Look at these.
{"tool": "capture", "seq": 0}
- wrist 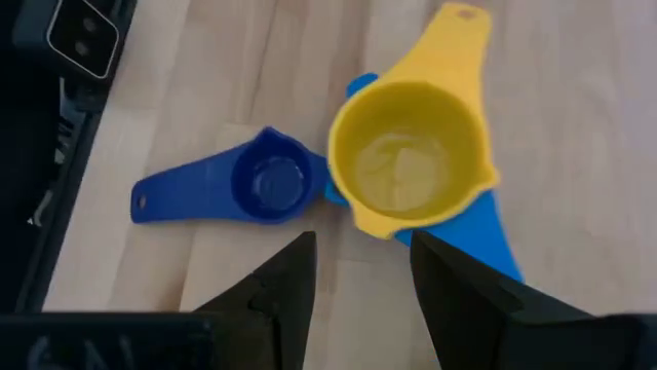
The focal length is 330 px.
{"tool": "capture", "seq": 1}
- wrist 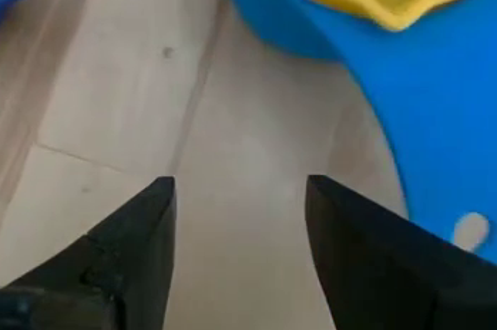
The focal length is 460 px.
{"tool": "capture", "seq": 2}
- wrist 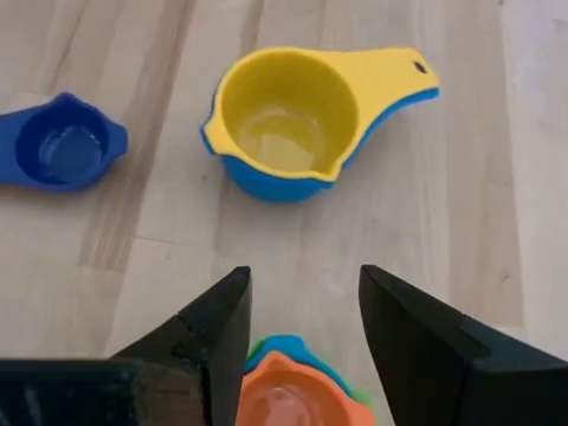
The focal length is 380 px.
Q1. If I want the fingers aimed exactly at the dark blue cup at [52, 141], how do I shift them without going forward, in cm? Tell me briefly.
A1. Approximately 13.3cm left and 2.0cm up.

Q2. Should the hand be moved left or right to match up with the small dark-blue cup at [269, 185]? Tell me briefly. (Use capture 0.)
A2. Confirmed: left.

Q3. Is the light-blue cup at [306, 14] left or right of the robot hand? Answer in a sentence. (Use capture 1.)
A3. It's right for the light-blue cup at [306, 14].

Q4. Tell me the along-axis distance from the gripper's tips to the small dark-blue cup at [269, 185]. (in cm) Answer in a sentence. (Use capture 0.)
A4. It's 9.7cm.

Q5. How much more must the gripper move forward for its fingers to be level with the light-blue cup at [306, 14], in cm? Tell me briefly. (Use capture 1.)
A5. About 1.5cm along the axis.

